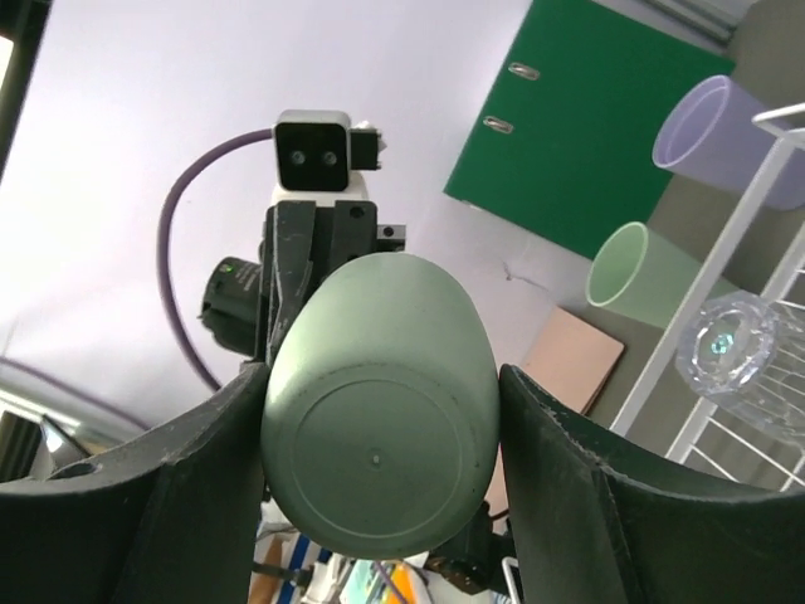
[INFO] the green cup at (642, 276) offset from gripper (L/R): right by 21.3 centimetres
[INFO] the dish rack at (702, 420) from gripper fingertips: 35.7 centimetres
[INFO] remaining stroke from fingertips to the green cup at (642, 276): 21.4 centimetres
